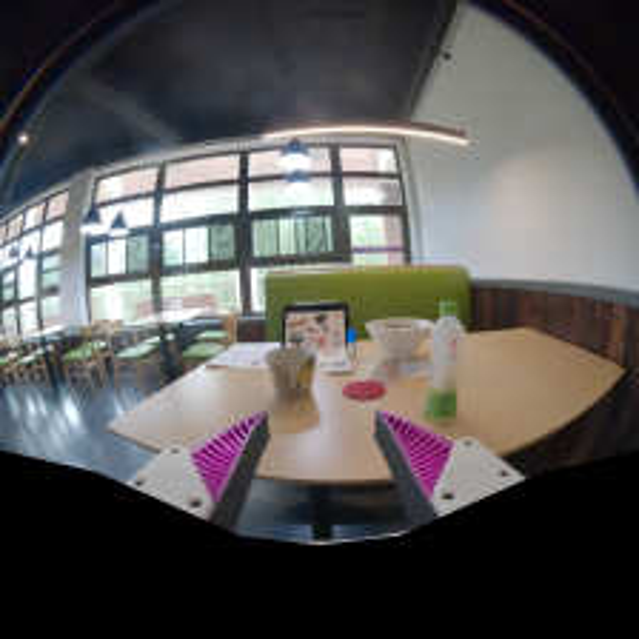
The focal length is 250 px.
(1) The paper cup at (292, 369) vs the pale bowl at (397, 343): is the first one nearer the camera? Return a boolean.
Solution: true
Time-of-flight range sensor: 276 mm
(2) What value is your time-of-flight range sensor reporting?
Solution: My time-of-flight range sensor reads 276 mm.
(3) Distance of the green booth seat at (366, 289) from the lens?
Solution: approximately 1447 millimeters
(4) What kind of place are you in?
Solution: A restaurant or café
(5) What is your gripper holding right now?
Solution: Nothing, it's open and empty
(6) Determine whether the red coaster at (363, 389) is located at a distance greater than 300 millimeters from the camera. Return a boolean.
Solution: true
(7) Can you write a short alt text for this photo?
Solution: A robot gripper faces a restaurant table with a cup, a bowl, a bottle and a laptop on it.
